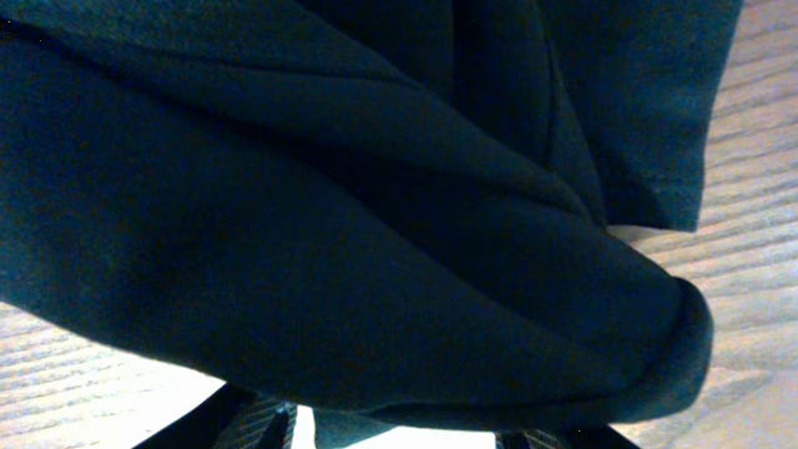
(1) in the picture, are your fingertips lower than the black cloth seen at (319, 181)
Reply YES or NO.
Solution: YES
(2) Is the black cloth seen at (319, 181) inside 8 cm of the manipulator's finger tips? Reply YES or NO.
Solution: YES
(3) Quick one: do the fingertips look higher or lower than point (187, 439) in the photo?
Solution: higher
